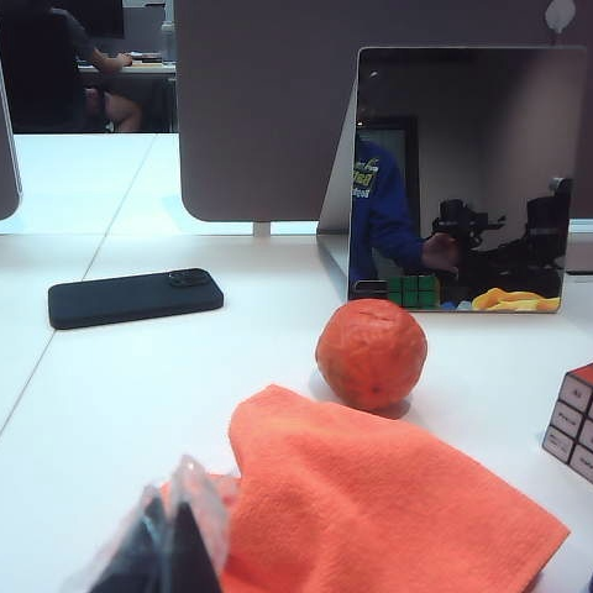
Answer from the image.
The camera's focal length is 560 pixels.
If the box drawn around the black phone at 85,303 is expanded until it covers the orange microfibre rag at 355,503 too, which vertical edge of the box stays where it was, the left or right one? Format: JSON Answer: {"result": "left"}
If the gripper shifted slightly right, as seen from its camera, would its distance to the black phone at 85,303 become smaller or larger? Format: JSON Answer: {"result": "larger"}
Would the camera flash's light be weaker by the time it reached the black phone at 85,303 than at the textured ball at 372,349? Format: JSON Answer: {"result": "yes"}
